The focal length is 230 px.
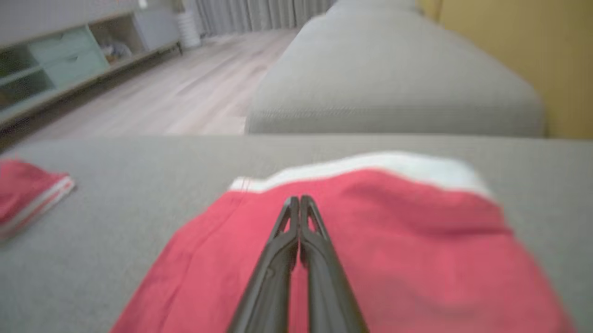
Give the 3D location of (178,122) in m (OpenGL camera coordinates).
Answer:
(-0.642, 0.342, -1.231)

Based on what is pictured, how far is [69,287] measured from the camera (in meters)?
0.143

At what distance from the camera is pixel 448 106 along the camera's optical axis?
0.378m

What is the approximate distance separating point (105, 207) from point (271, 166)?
15.4 centimetres

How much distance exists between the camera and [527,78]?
44.8 centimetres

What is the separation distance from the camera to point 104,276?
0.481ft

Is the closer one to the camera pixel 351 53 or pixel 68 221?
pixel 68 221

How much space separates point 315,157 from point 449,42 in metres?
0.560

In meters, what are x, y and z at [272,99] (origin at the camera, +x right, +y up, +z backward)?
(-0.048, 0.169, -0.447)

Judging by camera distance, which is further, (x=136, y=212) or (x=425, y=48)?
(x=425, y=48)

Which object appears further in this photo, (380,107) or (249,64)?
(249,64)

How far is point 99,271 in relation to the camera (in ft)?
0.492

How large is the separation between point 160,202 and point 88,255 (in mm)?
61

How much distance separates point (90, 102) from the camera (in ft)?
5.649

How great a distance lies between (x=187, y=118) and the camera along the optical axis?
1.252 metres

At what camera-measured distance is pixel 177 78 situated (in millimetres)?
1859

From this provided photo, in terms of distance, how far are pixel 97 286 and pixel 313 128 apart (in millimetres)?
370
